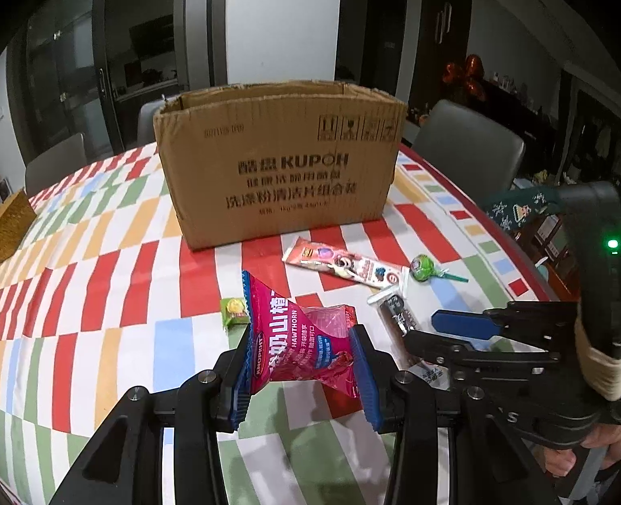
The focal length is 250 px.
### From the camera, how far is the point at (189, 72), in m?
The point at (189, 72) sits about 1.083 m away.

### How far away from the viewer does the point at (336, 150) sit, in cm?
Approximately 21.6 cm.

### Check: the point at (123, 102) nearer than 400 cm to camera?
Yes

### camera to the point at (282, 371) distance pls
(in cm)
9.9 cm, roughly.

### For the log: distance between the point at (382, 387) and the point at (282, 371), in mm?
Just about 46 mm.

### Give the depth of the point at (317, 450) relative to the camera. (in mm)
The depth is 130 mm.

